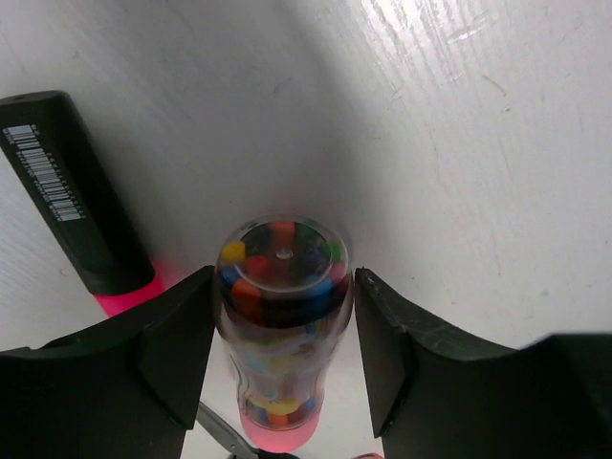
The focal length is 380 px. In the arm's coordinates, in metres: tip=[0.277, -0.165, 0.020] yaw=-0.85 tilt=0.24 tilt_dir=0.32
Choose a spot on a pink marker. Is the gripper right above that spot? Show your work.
Pink marker: at (45, 143)
Spot straight below the gripper: (285, 275)
Offset right in the picture: about -0.070 m
Offset up in the picture: about 0.059 m
Picture right, in the arm's axes = (cos(yaw), sin(yaw)) = (cos(-0.85), sin(-0.85)) = (0.660, -0.751)
Picture up, in the arm's axes = (-sin(yaw), cos(yaw)) = (0.751, 0.660)
Move = offset right * picture right + offset up * picture up = -0.070 * (0.660, -0.751) + 0.059 * (0.751, 0.660) = (-0.002, 0.092) m
New position = tip + move = (0.277, -0.165) + (-0.002, 0.092) = (0.275, -0.073) m
Distance to move = sqrt((-0.002)^2 + 0.092^2) = 0.092 m
Lined up (within 0.02 m)? 0.092 >= 0.02, so no
